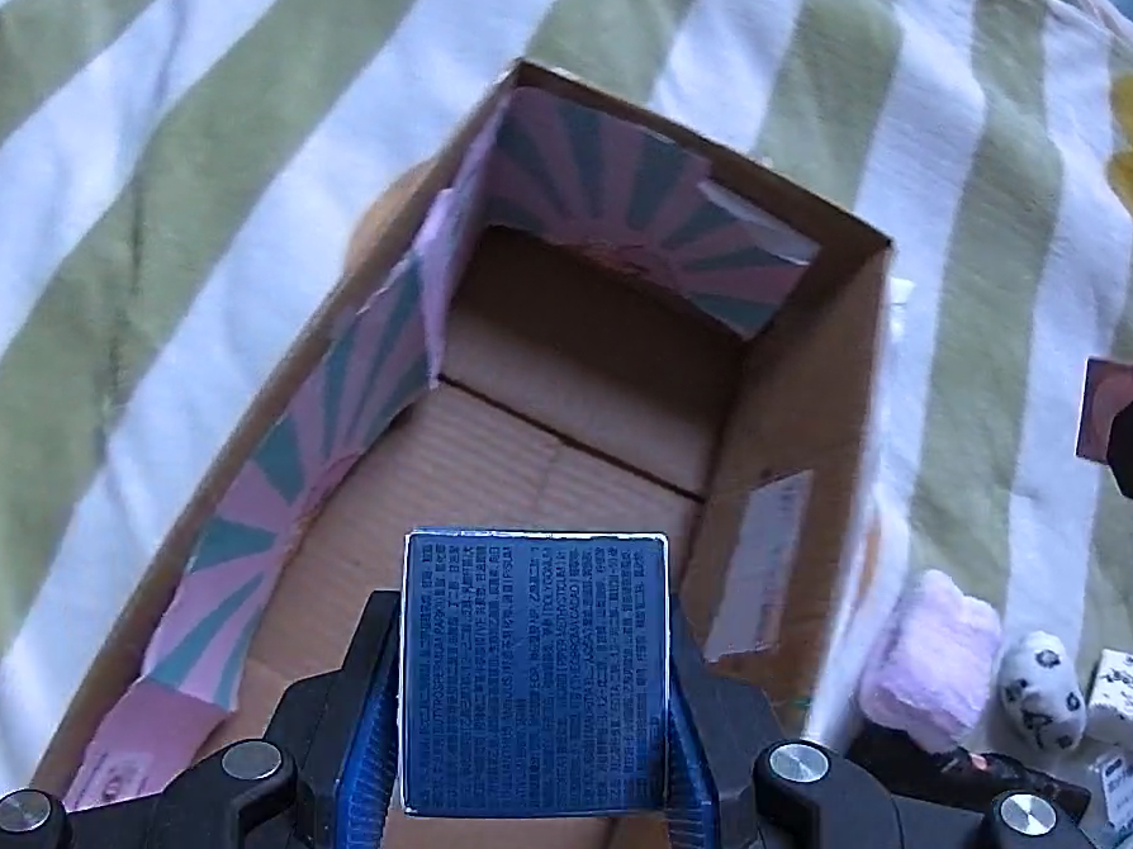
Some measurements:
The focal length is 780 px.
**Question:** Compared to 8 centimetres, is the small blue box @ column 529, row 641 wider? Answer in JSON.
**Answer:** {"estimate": false}

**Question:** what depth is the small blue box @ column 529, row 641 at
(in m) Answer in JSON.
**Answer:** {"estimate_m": 0.099}

